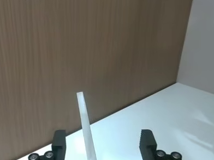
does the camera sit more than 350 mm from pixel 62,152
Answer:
No
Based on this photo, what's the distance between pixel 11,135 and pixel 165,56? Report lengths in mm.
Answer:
512 mm
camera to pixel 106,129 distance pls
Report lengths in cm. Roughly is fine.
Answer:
50 cm
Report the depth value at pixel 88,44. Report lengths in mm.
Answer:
438 mm
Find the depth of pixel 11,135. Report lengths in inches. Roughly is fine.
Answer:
14 in
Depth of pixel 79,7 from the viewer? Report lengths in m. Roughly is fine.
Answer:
0.39 m
